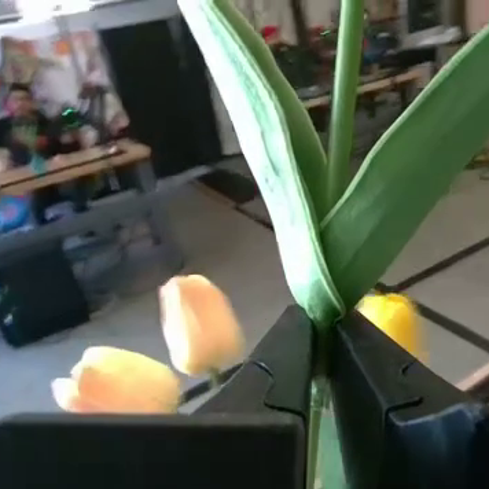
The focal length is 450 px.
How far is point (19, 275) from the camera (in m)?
2.510
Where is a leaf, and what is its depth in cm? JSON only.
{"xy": [466, 103], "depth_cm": 9.1}
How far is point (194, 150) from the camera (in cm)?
518.8
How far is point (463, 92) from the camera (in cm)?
9.1
